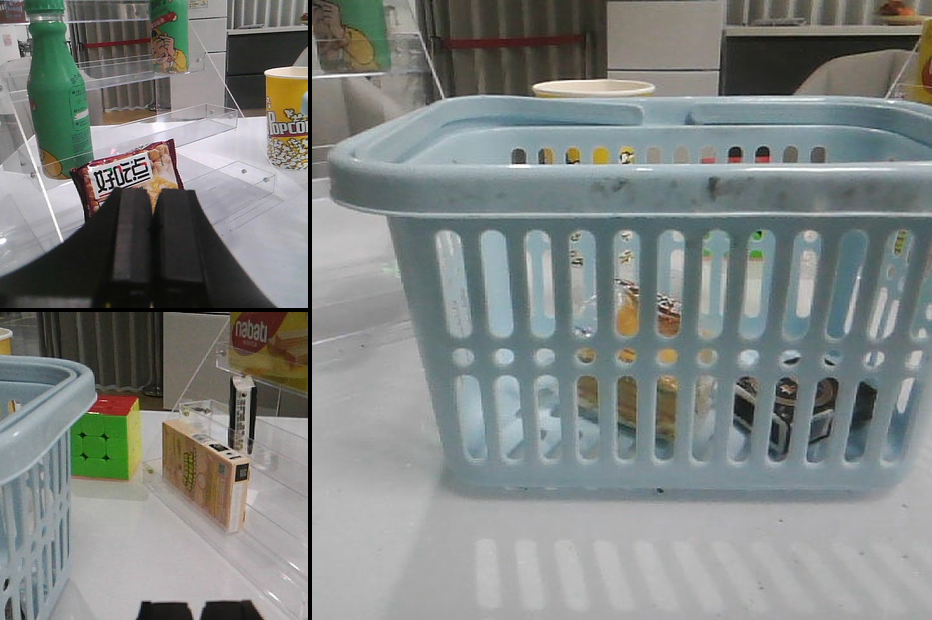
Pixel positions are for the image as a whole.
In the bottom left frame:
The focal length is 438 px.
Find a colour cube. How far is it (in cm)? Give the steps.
Position in the image: (107, 437)
Edge pixels: (106, 395), (106, 479)
Size in the image = 479 - 395 = 84 px
Physical size: about 11.9 cm
Depth = focal length * physical size / size in the image = 438 * 11.9 / 84 = 62.0 cm
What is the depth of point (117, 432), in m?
0.562
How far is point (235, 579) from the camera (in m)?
0.417
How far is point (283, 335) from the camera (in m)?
0.461
